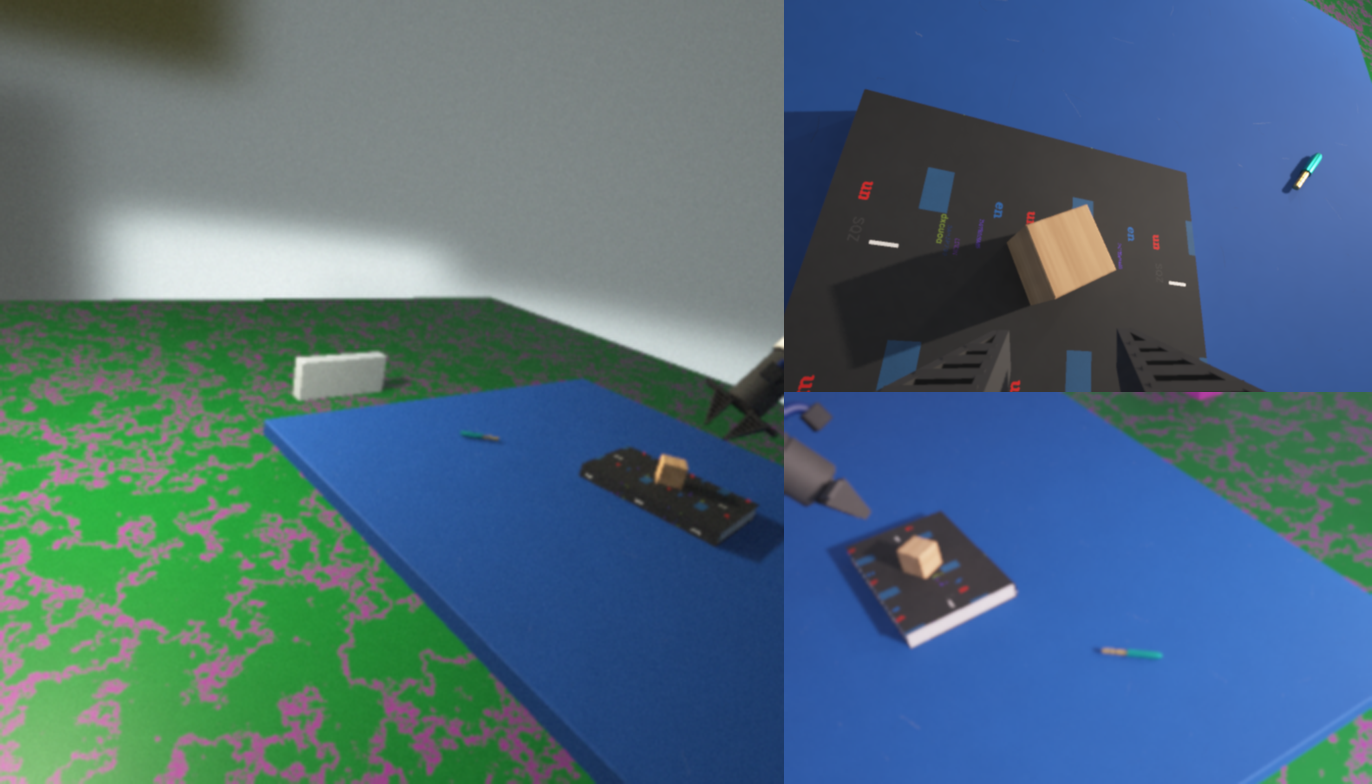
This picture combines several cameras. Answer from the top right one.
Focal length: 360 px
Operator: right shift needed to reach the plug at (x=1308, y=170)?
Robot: Yes
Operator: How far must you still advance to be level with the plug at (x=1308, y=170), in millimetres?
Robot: 272
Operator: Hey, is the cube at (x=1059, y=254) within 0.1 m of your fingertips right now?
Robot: Yes
